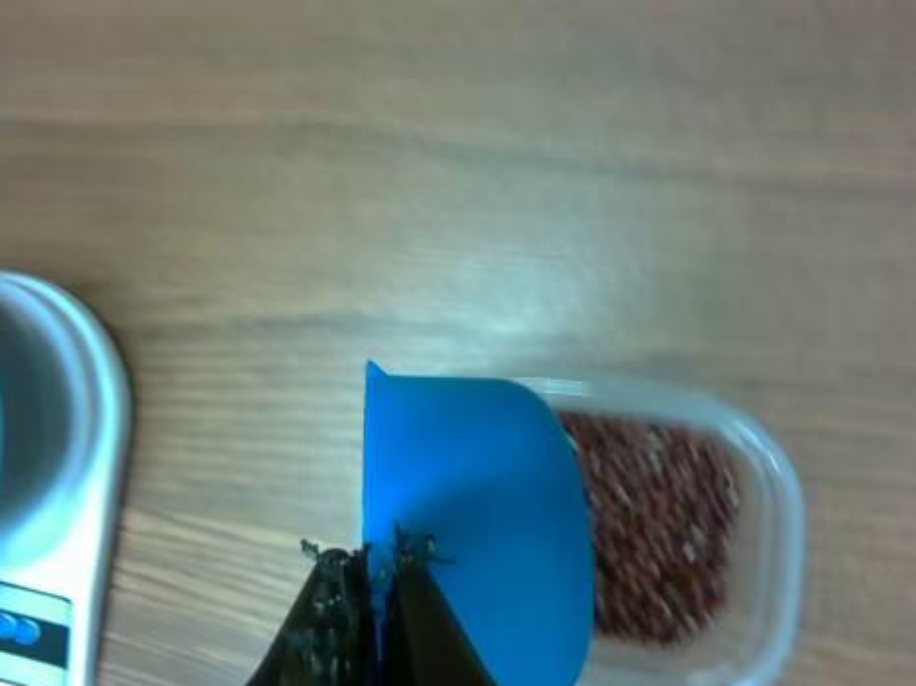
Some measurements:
**Question:** What's the spacing between the jaw tips and the bowl at (704,675)?
**Answer:** About 20.2 cm.

**Question:** how far do the fingers have to go forward to get to the scale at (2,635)
**Answer:** About 17.1 cm.

**Question:** in gripper-cam coordinates, is the scale an up move or a down move?
**Answer:** Down.

**Question:** can u tell if the scale is left or right of gripper
**Answer:** Left.

